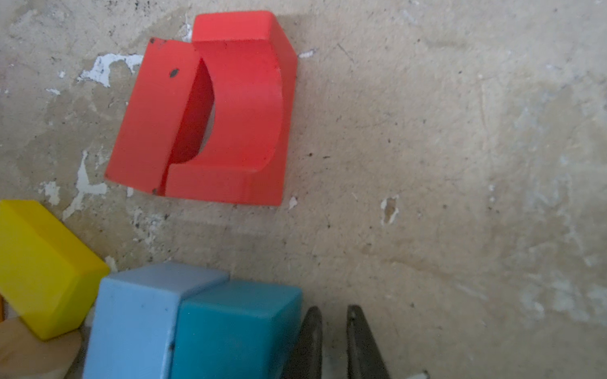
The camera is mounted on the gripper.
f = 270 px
Along the viewing direction, how far away is the spot at pixel column 458, row 143, in millimetres? A rough figure will do. Say it as you would aloud.
ninety-four millimetres

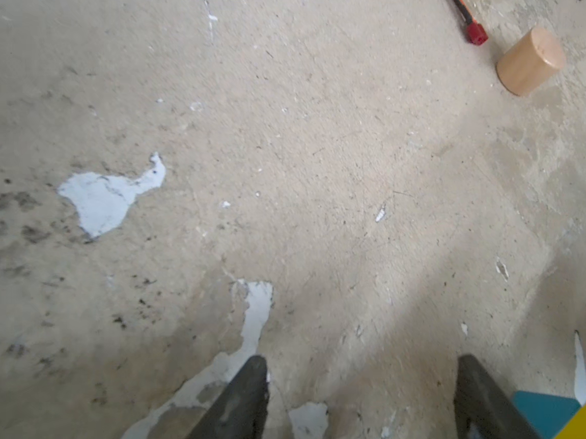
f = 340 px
Along the viewing direction, how far away is the spot at pixel column 366, row 134, in millimetres? A rough figure will do. Say it as you would aloud.
one hundred sixty-one millimetres

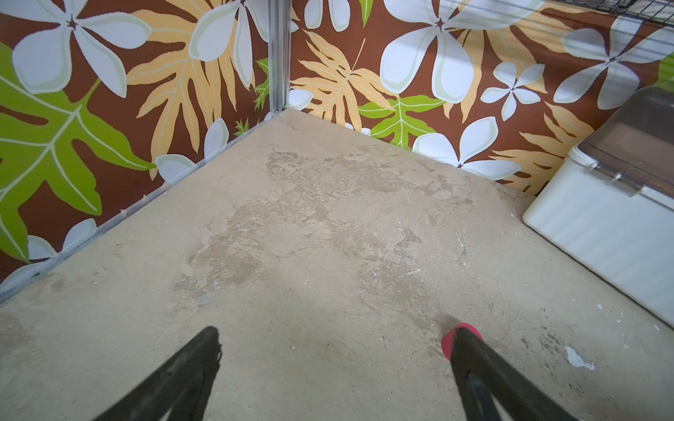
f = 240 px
Along the viewing direction, how far away is the spot at pixel column 404, row 176, in millimetres? A rough figure will do. Say it as you would aloud.
four hundred sixty-nine millimetres

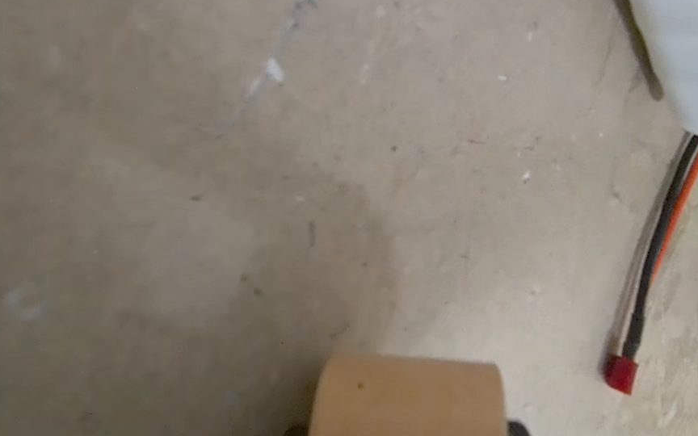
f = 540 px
Along the viewing direction, how far away is the spot at pixel column 97, row 175, in millimetres? A rough figure will do. Say it as you would aloud.
seventy-six millimetres

